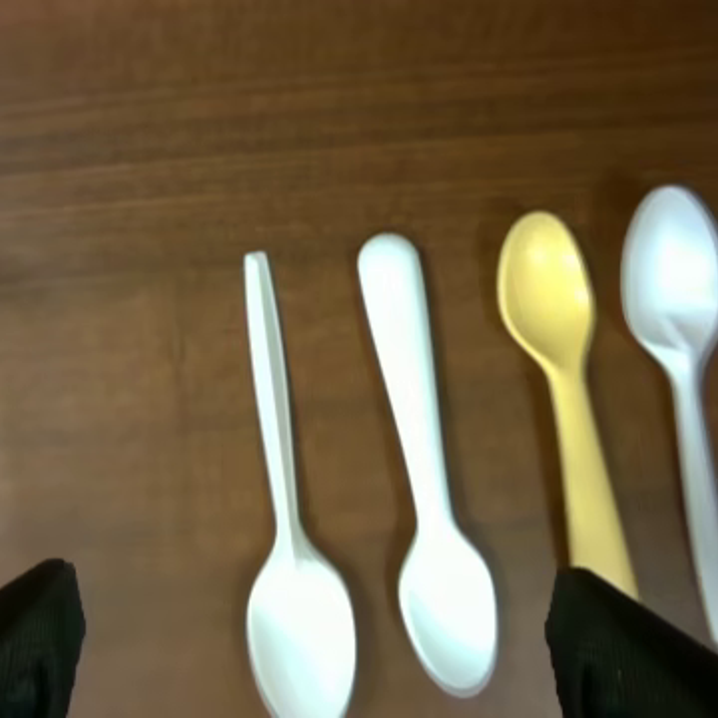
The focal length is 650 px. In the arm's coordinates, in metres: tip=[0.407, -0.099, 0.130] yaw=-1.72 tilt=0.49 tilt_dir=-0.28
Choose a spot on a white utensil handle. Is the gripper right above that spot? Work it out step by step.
White utensil handle: at (391, 280)
Spot straight below the gripper: (287, 475)
Error right in the picture ≈ 0.037 m
Error up in the picture ≈ 0.070 m
Picture right, in the arm's axes = (cos(yaw), sin(yaw)) = (cos(-1.72), sin(-1.72)) = (-0.149, -0.989)
Picture up, in the arm's axes = (-sin(yaw), cos(yaw)) = (0.989, -0.149)
Move = error right × picture right + error up × picture up = 0.037 × (-0.149, -0.989) + 0.070 × (0.989, -0.149) = (0.064, -0.047) m
Goal = tip + move = (0.407, -0.099) + (0.064, -0.047) = (0.471, -0.146) m
Distance to move = √(0.064² + (-0.047)²) = 0.079 m
Lined up (within 0.02 m)? 0.079 ≥ 0.02, so no
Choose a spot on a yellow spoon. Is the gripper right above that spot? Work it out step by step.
Yellow spoon: at (543, 282)
Spot straight below the gripper: (287, 475)
Error right in the picture ≈ 0.090 m
Error up in the picture ≈ 0.069 m
Picture right, in the arm's axes = (cos(yaw), sin(yaw)) = (cos(-1.72), sin(-1.72)) = (-0.149, -0.989)
Picture up, in the arm's axes = (-sin(yaw), cos(yaw)) = (0.989, -0.149)
Move = error right × picture right + error up × picture up = 0.090 × (-0.149, -0.989) + 0.069 × (0.989, -0.149) = (0.055, -0.099) m
Goal = tip + move = (0.407, -0.099) + (0.055, -0.099) = (0.462, -0.198) m
Distance to move = √(0.055² + (-0.099)²) = 0.113 m
Lined up (within 0.02 m)? 0.113 ≥ 0.02, so no
